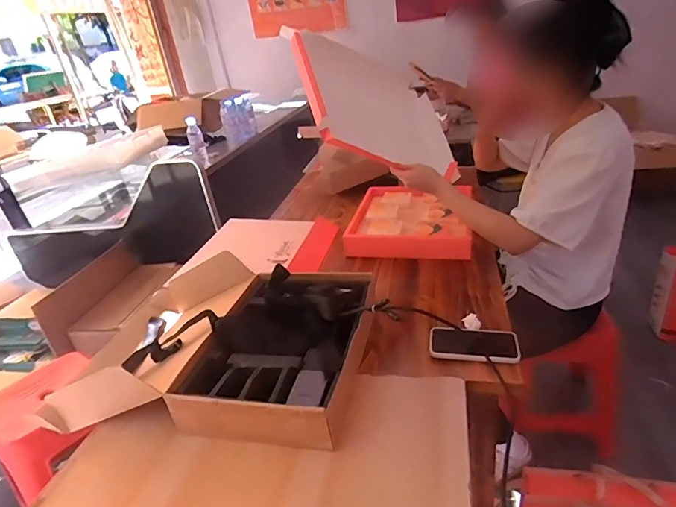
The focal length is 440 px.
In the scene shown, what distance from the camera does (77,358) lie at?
139.1 centimetres

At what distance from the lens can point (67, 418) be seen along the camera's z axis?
77.2cm

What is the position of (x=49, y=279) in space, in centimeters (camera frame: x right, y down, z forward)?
(-142.0, 13.0, 227.0)

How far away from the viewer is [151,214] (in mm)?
1902

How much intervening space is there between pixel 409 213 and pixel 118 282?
1.235 m

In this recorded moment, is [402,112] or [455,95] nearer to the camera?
[402,112]

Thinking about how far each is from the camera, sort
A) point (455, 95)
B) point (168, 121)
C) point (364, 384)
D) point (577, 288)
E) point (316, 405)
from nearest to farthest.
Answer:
1. point (316, 405)
2. point (364, 384)
3. point (577, 288)
4. point (455, 95)
5. point (168, 121)

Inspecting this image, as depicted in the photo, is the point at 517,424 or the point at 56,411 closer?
the point at 56,411

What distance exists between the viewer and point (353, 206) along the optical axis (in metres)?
1.476

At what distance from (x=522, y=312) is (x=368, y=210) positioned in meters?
0.592

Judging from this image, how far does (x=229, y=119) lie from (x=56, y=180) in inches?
32.16

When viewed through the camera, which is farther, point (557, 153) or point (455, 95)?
point (455, 95)

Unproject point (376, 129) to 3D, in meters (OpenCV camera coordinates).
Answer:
(0.121, -0.390, 1.383)

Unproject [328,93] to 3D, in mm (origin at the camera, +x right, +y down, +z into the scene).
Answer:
(-29, -509, 1411)

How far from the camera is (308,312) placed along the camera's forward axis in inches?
31.83

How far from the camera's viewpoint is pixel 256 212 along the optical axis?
2619 mm

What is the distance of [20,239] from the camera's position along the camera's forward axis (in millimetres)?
2037

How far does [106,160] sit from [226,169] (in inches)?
25.69

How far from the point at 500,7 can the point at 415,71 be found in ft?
2.925

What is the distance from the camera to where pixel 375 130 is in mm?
1386

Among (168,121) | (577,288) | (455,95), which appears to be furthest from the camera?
(168,121)

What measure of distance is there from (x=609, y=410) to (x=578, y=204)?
943mm

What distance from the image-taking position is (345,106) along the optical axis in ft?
4.609
